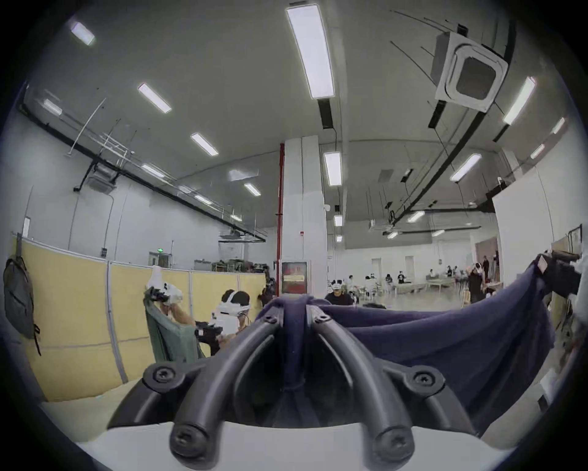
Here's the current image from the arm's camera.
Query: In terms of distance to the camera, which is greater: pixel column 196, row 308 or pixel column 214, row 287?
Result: Out of pixel column 196, row 308 and pixel column 214, row 287, the one further from the camera is pixel column 214, row 287.
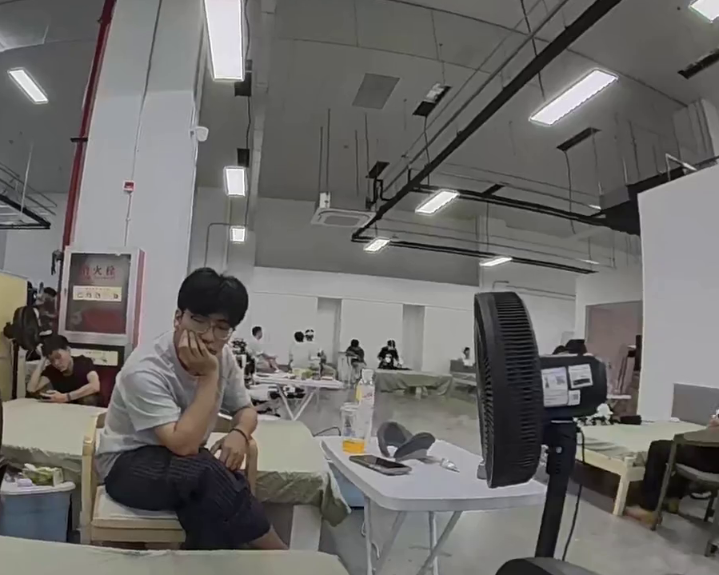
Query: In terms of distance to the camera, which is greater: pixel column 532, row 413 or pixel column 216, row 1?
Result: Out of pixel column 532, row 413 and pixel column 216, row 1, the one further from the camera is pixel column 216, row 1.
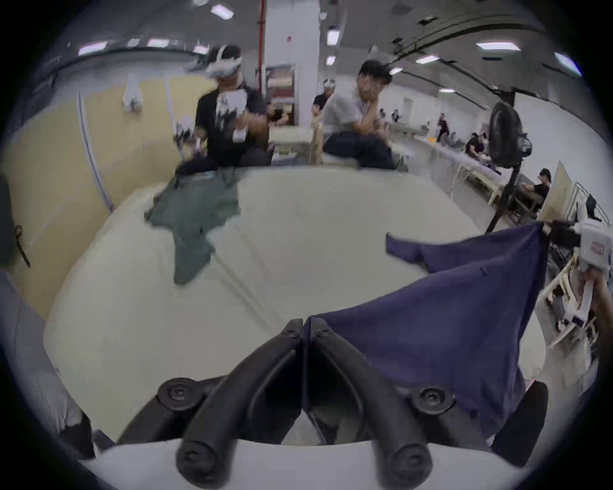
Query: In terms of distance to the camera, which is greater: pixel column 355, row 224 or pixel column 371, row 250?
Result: Out of pixel column 355, row 224 and pixel column 371, row 250, the one further from the camera is pixel column 355, row 224.
